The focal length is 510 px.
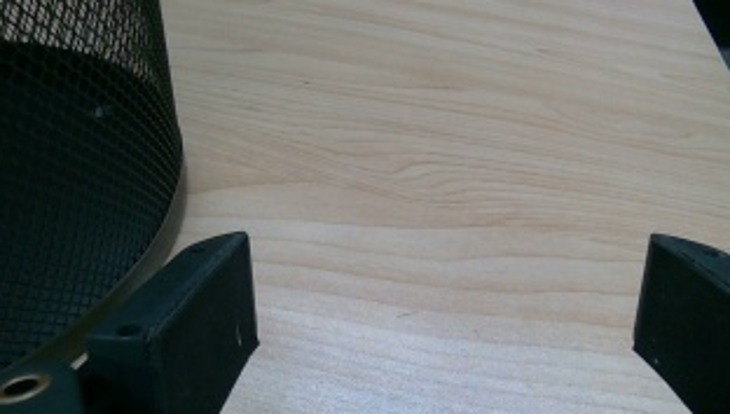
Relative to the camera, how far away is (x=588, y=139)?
0.24 meters

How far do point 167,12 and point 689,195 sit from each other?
29.9 cm

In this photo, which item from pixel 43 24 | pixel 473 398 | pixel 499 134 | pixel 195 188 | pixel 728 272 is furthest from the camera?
pixel 499 134

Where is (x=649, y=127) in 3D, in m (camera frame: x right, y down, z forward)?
(0.147, -0.041, 0.254)

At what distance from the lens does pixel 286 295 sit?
0.17 meters

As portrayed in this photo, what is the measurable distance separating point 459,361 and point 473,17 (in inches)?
9.96

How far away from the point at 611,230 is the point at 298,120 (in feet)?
0.48

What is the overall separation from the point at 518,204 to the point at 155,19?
14.6 centimetres

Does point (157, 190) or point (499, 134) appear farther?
point (499, 134)

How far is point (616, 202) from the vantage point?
21.2 centimetres

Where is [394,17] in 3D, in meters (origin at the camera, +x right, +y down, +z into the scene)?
(0.019, -0.121, 0.327)

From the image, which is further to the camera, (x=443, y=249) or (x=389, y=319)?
(x=443, y=249)

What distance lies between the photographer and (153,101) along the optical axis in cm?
15.6

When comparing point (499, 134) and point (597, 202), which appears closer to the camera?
point (597, 202)

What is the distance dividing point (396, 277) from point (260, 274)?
0.05 m

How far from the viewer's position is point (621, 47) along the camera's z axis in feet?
1.04

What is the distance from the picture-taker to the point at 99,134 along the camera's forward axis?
0.14 metres

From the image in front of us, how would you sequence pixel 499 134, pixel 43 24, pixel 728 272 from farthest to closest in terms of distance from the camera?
pixel 499 134 → pixel 43 24 → pixel 728 272

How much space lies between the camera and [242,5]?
32.7 centimetres

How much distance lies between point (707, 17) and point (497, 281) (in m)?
2.07

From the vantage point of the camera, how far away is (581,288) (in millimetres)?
178

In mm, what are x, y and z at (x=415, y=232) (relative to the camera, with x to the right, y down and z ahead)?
(20, 10, 194)

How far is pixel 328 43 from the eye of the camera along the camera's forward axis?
11.70 inches
